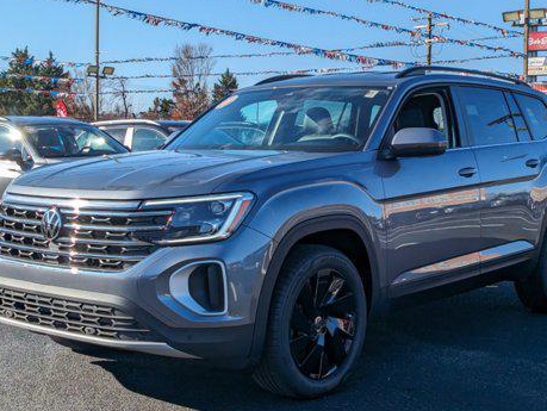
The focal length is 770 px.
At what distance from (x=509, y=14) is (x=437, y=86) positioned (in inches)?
1394

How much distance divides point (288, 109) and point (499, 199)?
1.63 m

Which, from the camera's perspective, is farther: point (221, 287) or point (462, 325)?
point (462, 325)

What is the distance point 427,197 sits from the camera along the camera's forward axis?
465 centimetres

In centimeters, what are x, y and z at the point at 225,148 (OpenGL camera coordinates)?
(-30, 36, -483)

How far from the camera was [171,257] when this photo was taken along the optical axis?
138 inches

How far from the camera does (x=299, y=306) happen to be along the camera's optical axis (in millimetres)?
3975

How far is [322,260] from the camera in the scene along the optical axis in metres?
3.96

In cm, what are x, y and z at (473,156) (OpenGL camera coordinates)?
(135, 33, -516)

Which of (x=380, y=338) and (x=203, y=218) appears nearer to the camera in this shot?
(x=203, y=218)

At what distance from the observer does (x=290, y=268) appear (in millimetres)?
3849

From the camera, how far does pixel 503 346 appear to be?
203 inches

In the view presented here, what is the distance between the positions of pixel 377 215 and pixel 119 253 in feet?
4.85

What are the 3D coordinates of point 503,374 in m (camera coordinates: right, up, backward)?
(1.34, -0.98, -4.48)

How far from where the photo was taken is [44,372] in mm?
4531

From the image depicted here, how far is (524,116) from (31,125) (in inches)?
257

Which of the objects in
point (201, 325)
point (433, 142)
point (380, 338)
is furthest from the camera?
point (380, 338)

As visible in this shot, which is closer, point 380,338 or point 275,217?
point 275,217

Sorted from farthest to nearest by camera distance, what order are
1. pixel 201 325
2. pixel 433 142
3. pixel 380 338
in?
1. pixel 380 338
2. pixel 433 142
3. pixel 201 325

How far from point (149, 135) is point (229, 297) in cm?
1061

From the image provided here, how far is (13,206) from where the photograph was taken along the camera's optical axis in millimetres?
4077

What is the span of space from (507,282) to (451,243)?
290 cm

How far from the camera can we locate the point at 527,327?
18.8ft
